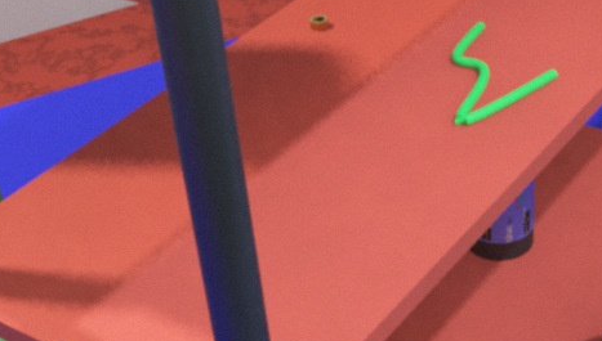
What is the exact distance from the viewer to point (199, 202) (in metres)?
0.375

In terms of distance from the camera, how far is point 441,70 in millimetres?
656

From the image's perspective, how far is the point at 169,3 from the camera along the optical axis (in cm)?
33.6

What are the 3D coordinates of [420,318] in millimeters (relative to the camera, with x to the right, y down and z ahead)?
(75, 93, 774)

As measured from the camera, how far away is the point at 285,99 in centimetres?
64.7

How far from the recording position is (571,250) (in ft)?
2.669

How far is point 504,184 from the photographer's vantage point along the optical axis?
1.854 feet

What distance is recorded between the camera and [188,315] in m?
0.512

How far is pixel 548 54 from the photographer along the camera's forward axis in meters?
0.658

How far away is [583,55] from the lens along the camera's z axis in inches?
25.74
